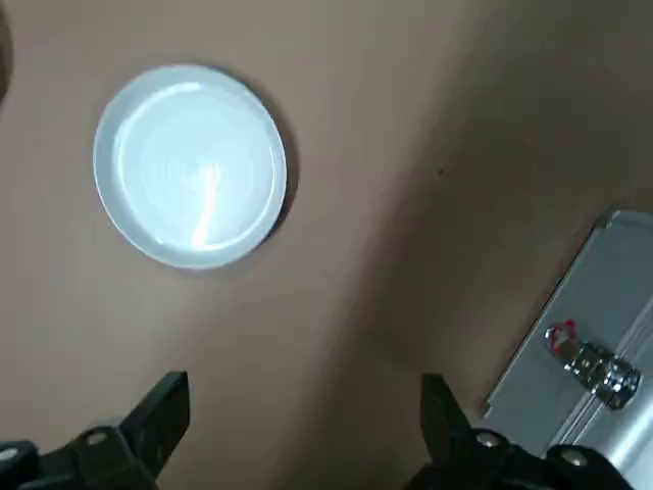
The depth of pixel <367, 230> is 39 cm.
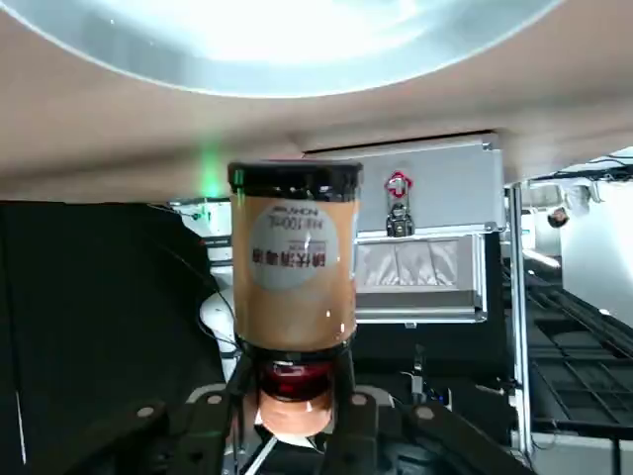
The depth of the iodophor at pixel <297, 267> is 11 cm.
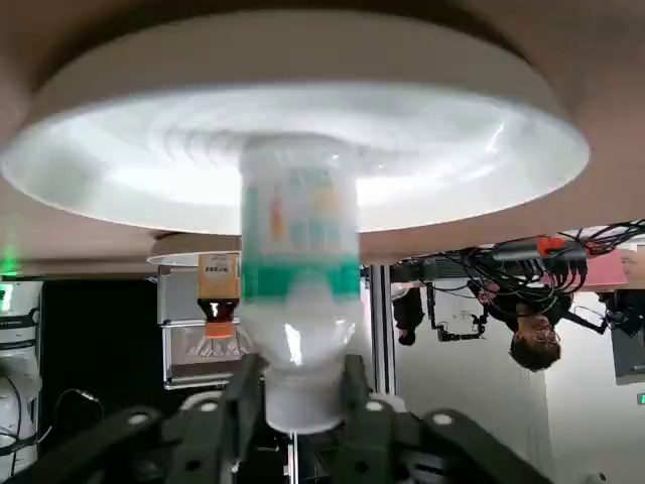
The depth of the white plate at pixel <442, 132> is 13 cm.
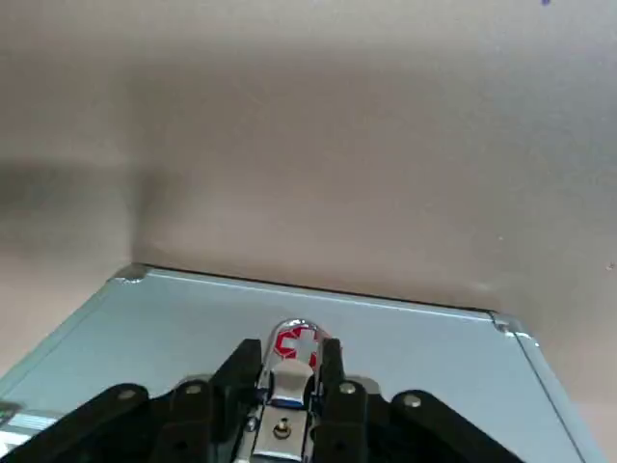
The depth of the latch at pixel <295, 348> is 17 cm.
